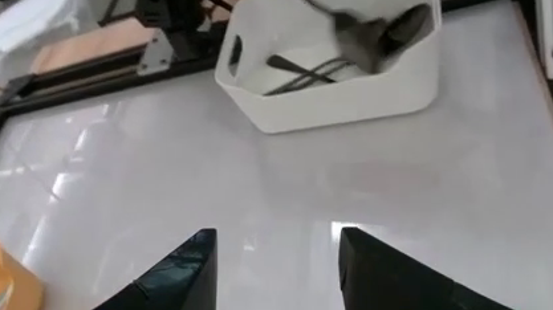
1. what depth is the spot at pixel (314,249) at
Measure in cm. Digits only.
36.4
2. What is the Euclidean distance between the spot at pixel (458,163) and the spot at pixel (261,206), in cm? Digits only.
17.3
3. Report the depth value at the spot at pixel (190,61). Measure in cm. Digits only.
56.7
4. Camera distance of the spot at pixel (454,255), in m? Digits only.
0.324
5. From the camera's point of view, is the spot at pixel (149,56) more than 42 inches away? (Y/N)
N.
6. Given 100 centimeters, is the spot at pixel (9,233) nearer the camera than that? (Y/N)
Y.
